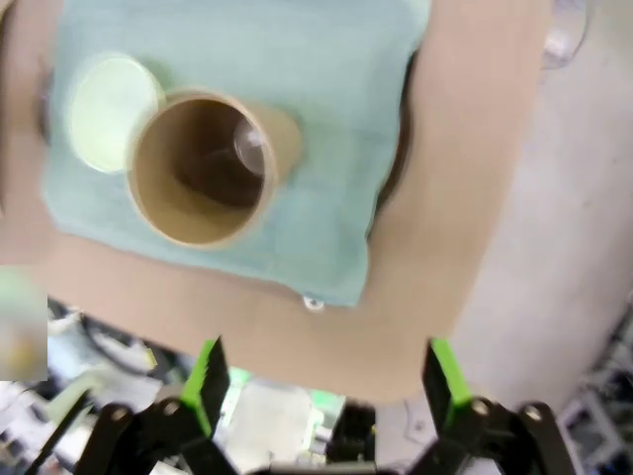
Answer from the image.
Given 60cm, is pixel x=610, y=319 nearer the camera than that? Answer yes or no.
No.

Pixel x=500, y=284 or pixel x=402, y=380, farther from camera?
Pixel x=500, y=284.

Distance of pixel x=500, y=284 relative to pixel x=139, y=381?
About 126.5cm.

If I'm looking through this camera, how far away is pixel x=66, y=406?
About 57.8cm.

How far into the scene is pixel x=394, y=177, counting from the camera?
About 30.1cm.

